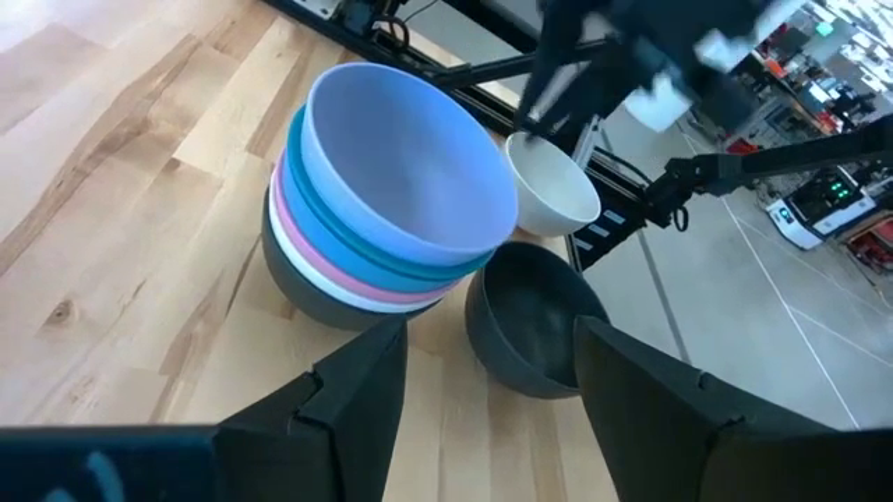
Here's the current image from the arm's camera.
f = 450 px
Are the gripper fingertips closer than 6 in to the black bowl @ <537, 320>? (yes/no)
No.
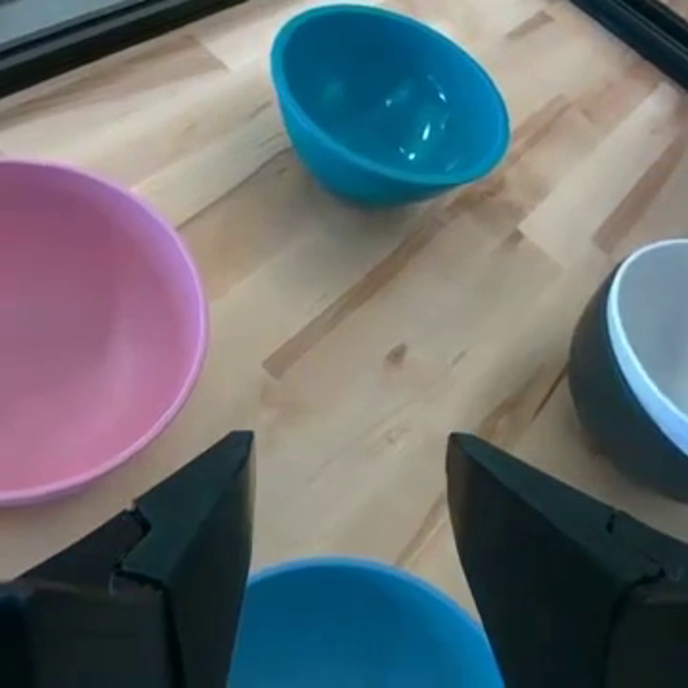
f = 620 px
Are the gripper fingertips closer than 5 in to the black bowl @ <635, 450>? (yes/no)
No.
